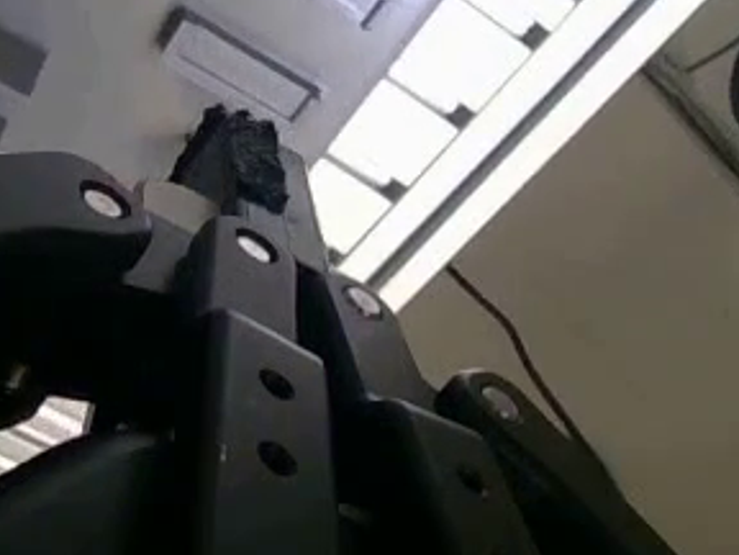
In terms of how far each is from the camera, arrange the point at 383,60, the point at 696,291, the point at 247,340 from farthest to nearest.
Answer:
the point at 696,291 > the point at 383,60 > the point at 247,340

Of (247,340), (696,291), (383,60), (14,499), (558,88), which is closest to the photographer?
(14,499)

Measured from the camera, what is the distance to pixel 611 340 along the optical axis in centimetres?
151.4

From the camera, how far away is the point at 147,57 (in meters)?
0.350

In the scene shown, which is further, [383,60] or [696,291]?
[696,291]

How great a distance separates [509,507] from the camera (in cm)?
9.4

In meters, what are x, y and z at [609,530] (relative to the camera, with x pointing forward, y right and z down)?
(0.104, 0.023, 0.024)

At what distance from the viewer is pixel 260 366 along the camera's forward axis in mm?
94

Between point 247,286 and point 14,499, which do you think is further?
point 247,286

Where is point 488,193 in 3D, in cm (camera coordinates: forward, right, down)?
(40.9, 4.5, -3.3)

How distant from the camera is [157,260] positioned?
113 millimetres

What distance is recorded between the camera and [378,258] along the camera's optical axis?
0.423 metres

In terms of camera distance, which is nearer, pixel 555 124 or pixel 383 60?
pixel 383 60

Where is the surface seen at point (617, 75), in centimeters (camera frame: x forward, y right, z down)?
(38.5, 8.9, -7.4)

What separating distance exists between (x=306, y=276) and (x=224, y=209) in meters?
0.016

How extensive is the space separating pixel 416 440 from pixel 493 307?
4.422 feet

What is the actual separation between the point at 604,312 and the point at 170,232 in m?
1.405

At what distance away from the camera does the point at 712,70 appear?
125.7 cm

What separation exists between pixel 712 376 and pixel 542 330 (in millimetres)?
286

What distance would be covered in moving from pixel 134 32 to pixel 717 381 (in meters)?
1.404

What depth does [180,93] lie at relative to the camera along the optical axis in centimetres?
36.0

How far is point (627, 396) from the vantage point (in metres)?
1.589

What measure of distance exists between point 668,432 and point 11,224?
5.405 feet
